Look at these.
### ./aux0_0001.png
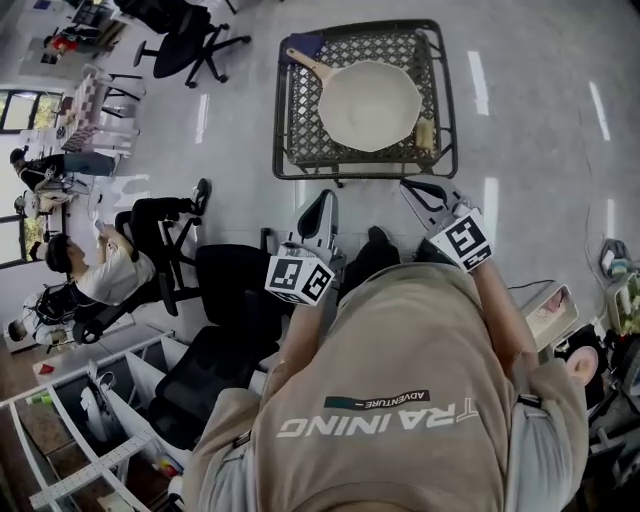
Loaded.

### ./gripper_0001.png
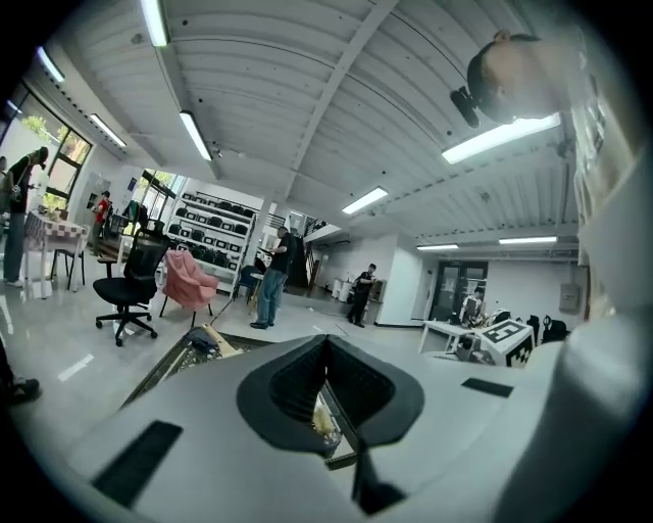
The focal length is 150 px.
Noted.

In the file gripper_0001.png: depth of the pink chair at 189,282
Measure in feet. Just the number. 4.7
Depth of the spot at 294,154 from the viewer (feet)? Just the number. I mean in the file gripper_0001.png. 7.6
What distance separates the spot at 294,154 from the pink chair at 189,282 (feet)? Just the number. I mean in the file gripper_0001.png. 8.1
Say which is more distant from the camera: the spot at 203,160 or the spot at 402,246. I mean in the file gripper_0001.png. spot at 402,246
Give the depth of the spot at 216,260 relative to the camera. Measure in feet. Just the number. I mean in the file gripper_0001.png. 10.3
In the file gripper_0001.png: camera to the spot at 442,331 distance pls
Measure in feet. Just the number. 5.6
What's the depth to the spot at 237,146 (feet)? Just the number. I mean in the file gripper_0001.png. 7.3
